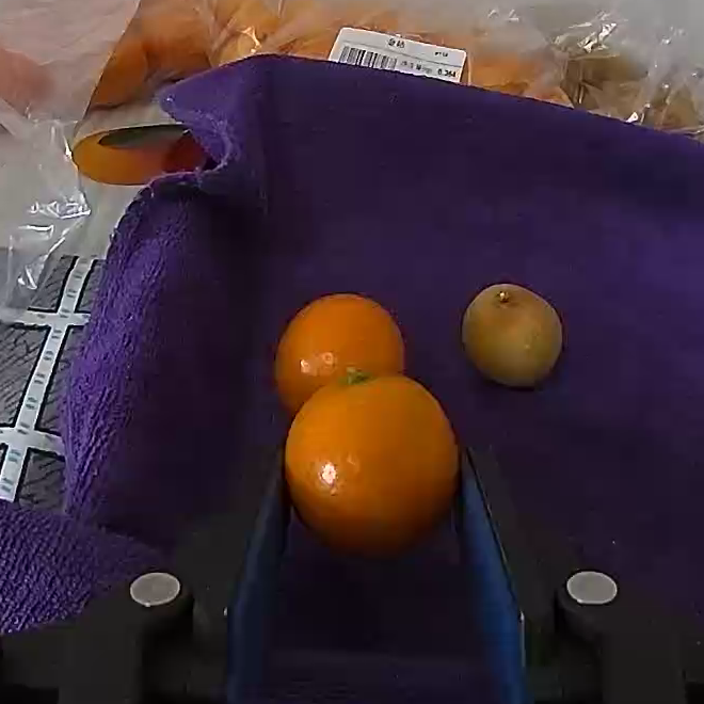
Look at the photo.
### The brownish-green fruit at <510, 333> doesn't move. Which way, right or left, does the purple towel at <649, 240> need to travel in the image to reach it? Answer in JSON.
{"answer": "left"}

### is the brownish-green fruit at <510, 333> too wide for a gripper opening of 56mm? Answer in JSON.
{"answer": false}

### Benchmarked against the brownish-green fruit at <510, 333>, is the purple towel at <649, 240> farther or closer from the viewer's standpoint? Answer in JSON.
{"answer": "farther"}

